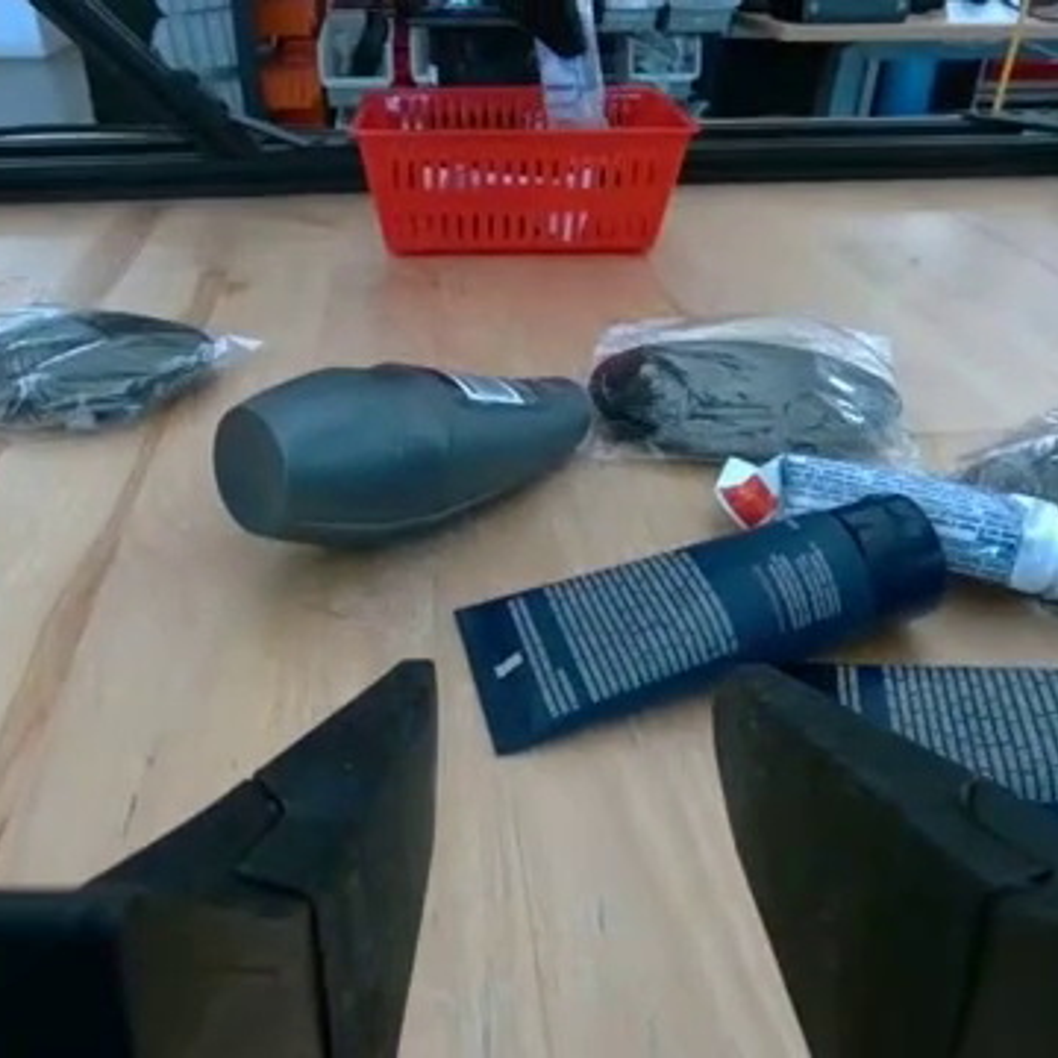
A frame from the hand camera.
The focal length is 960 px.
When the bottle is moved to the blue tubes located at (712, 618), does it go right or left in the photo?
Right

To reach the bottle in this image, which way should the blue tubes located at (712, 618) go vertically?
Up

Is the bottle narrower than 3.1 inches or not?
Yes

